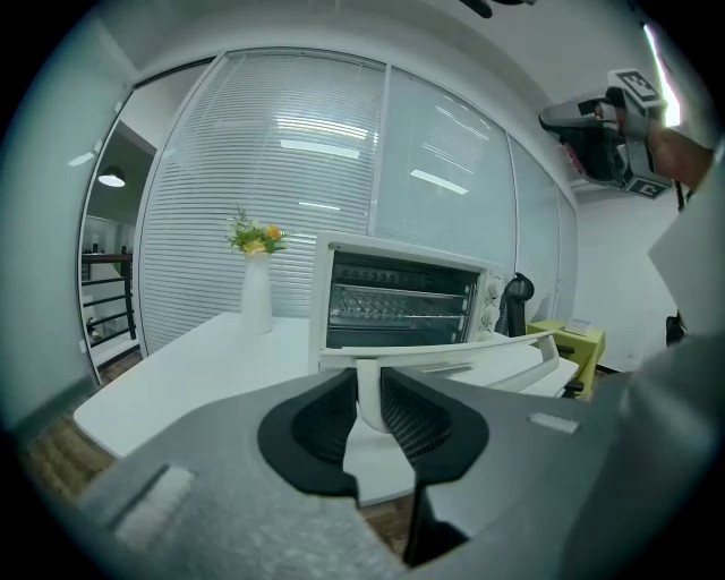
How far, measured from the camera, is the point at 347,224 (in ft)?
2.24

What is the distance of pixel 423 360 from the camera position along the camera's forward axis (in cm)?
12.7

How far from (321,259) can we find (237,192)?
0.63 meters

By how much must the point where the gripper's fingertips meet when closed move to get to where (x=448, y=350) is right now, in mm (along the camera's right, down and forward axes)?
(64, 0, 23)

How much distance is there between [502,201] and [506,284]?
572 mm

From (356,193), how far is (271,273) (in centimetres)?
48.4

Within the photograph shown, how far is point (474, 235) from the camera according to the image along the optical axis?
0.85 meters

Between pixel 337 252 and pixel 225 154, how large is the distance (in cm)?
78.6

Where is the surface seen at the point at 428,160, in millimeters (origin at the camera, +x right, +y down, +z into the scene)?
(335, -662, 733)

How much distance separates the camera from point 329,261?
260 mm

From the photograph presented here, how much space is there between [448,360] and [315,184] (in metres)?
0.75

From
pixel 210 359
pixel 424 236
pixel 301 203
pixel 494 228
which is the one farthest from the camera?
pixel 494 228

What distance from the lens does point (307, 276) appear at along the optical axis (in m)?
0.67

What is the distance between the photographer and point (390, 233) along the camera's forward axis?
73.0 centimetres

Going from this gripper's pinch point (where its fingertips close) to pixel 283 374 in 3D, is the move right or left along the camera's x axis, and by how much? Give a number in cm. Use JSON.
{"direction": "left", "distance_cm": 16.8}

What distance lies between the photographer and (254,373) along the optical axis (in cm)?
28.4

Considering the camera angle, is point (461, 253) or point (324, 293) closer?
point (324, 293)

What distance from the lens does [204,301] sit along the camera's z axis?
55.8cm

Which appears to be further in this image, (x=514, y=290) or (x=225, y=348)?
(x=514, y=290)

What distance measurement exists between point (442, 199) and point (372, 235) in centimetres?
44.0

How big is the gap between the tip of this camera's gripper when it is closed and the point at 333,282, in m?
0.20

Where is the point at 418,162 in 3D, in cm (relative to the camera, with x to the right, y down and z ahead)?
(27.3, -62.9, 72.2)

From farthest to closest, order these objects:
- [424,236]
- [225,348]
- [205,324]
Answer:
1. [424,236]
2. [205,324]
3. [225,348]

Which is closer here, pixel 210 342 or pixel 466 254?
pixel 210 342

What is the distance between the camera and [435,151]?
73.7 centimetres

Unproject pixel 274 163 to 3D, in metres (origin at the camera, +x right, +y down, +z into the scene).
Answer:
(-0.369, -0.516, 0.569)

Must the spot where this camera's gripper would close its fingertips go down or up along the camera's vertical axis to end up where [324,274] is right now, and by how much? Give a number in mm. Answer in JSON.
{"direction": "up", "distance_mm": 74}
